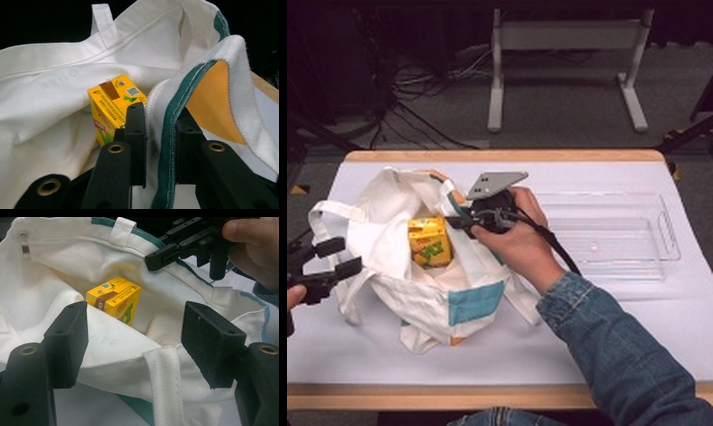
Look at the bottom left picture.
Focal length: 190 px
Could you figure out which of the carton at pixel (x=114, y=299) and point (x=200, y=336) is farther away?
It would be the carton at pixel (x=114, y=299).

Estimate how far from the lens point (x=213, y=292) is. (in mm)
Depth: 267 millimetres.

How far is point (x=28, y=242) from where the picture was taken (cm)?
The depth is 21.5 centimetres.

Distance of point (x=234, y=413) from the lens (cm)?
It's about 26.7 centimetres away.

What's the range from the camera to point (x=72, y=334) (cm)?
Looks like 7.5 centimetres.

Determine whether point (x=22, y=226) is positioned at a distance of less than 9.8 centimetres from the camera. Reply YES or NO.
NO.

